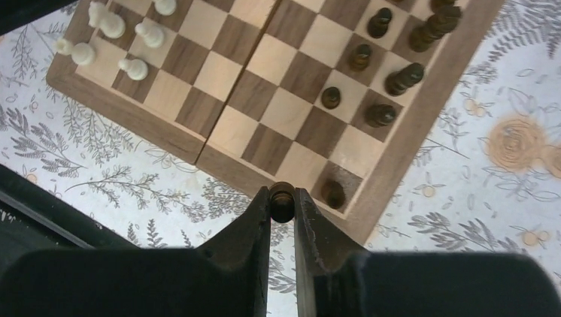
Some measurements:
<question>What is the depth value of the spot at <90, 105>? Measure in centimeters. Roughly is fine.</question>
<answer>26 cm</answer>
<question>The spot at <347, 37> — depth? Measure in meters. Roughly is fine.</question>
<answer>0.24 m</answer>
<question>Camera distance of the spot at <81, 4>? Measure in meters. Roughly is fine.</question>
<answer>0.26 m</answer>
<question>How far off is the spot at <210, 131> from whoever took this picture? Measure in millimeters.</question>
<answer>251 mm</answer>
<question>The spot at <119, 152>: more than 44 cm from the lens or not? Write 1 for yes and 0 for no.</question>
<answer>0</answer>
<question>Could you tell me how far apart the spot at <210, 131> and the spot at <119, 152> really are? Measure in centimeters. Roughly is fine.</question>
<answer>9 cm</answer>
